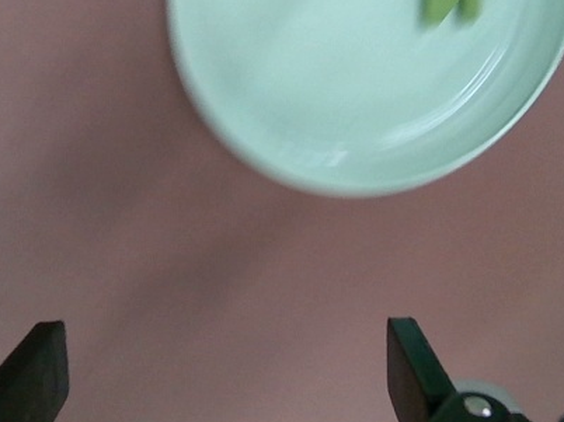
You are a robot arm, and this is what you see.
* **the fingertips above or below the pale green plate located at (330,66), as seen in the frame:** below
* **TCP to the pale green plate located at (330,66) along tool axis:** 0.12 m
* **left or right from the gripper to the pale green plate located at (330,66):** right
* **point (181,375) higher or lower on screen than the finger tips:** lower
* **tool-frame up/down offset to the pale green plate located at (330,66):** 0.08 m up
